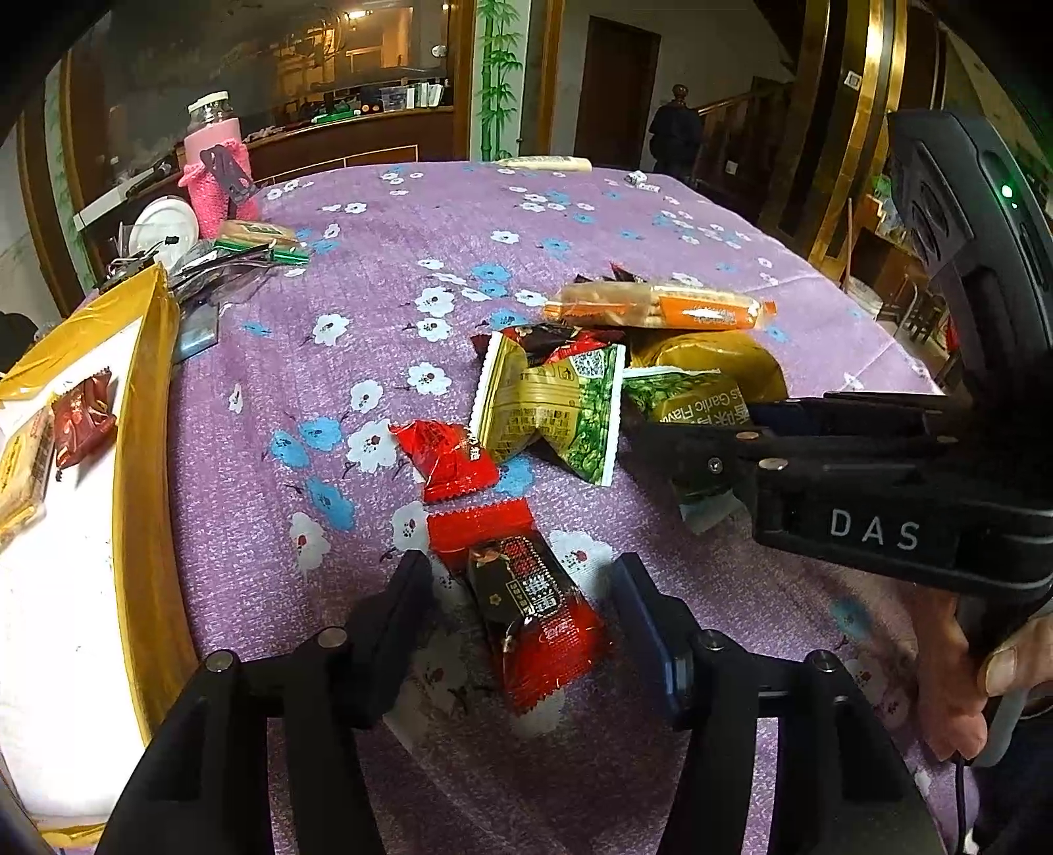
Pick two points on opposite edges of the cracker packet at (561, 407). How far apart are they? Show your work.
Physical span ≈ 5.4 cm
Opposite edges: (475, 396), (619, 416)
Span in the image = √((619 − 475)² + (416 − 396)²) = 145 px
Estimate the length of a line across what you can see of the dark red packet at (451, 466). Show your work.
Physical span ≈ 2.9 cm
Opposite edges: (430, 421), (464, 494)
Span in the image = √((464 − 430)² + (494 − 421)²) = 81 px
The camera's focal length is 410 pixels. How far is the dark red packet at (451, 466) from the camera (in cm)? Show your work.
Depth = focal length × physical span ÷ span in the image = 410 × 2.9 ÷ 81 = 14.7 cm
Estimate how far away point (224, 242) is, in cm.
21.8
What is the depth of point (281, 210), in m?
0.354
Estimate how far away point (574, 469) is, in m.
0.153
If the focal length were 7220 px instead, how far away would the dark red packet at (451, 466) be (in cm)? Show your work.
Depth = focal length × physical span ÷ span in the image = 7220 × 2.9 ÷ 81 = 258.5 cm
